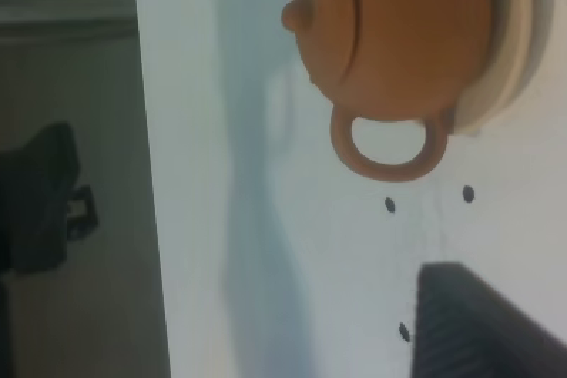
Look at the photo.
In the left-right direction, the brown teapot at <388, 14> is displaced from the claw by 0.080 m right.
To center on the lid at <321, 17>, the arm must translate right.
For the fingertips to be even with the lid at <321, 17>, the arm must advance 0.212 m.
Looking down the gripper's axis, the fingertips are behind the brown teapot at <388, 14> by 0.206 m.
